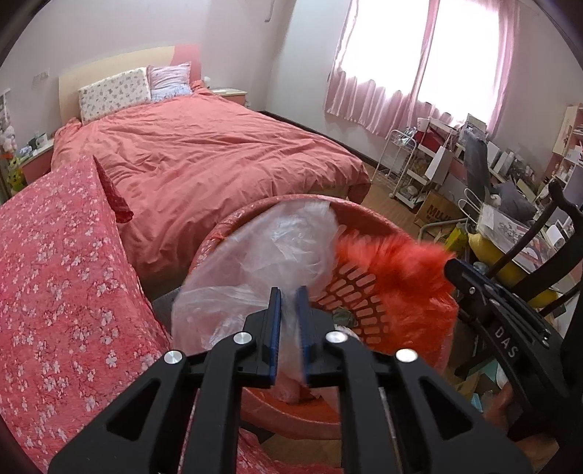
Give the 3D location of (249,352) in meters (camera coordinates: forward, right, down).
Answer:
(0.071, -0.015, 0.040)

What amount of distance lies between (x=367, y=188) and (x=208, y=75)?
222.7 centimetres

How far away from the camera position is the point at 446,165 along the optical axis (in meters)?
1.327

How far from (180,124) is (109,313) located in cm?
135.8

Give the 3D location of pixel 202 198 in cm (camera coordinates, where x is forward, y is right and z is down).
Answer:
(62.0, -25.8, -11.3)

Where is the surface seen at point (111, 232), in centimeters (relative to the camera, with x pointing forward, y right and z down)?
(22.1, -22.8, -0.7)

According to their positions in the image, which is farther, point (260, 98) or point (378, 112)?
point (260, 98)

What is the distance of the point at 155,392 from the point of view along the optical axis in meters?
0.048

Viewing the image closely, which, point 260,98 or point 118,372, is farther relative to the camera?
point 260,98

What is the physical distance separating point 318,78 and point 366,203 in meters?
1.692

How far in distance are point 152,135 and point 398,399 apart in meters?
1.380

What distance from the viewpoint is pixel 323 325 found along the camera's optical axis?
0.087 metres

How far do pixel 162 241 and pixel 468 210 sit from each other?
4.536 ft

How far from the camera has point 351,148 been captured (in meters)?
2.377

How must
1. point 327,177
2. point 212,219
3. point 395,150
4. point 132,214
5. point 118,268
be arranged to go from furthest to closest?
point 395,150
point 327,177
point 212,219
point 132,214
point 118,268

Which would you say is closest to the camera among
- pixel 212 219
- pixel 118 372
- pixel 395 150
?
pixel 118 372

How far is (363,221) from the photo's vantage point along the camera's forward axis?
0.992 feet

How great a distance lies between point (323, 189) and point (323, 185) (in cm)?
2.2

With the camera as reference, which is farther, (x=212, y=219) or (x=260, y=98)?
(x=260, y=98)

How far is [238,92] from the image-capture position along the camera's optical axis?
2.085 metres

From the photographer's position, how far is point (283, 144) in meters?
1.028

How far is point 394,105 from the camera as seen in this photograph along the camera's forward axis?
5.759ft

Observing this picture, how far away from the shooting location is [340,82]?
6.632ft
